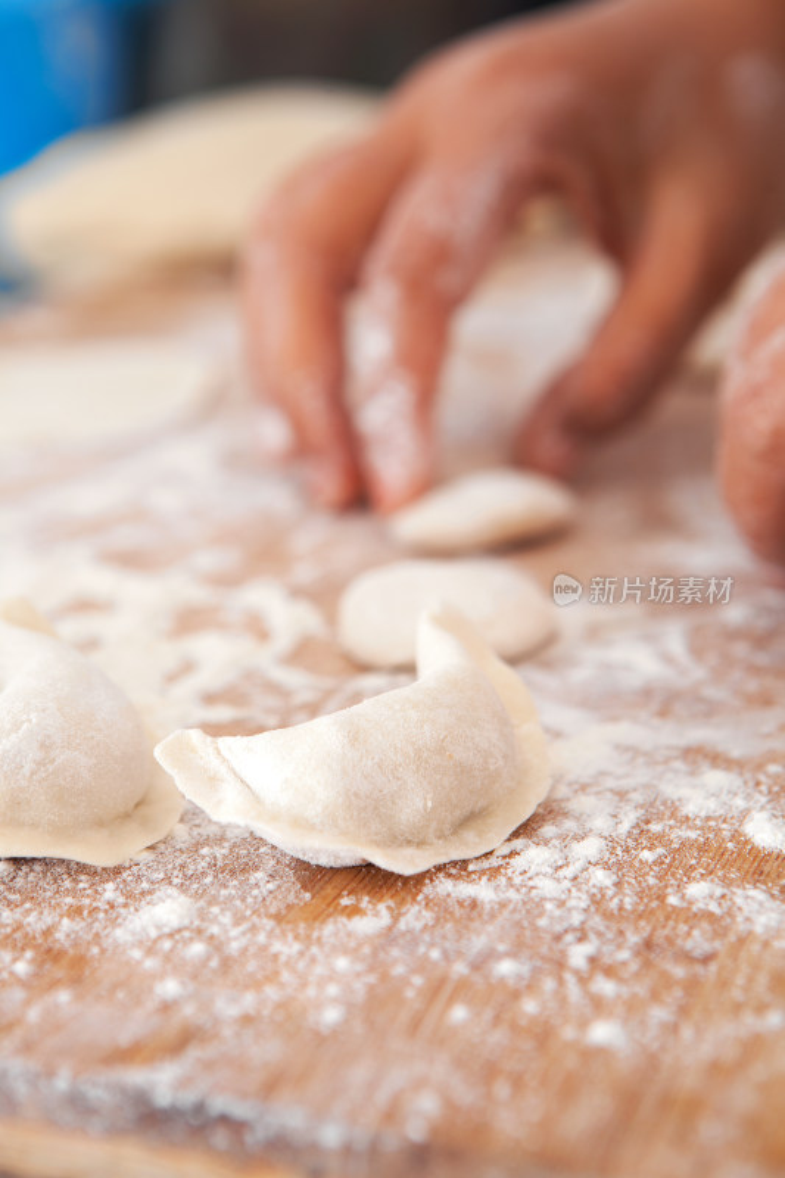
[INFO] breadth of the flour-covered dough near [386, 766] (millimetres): 57
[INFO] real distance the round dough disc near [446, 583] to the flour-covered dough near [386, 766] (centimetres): 8.3
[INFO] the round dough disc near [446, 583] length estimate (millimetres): 43
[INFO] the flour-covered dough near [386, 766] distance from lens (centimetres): 27.2
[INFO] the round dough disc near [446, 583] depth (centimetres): 34.8
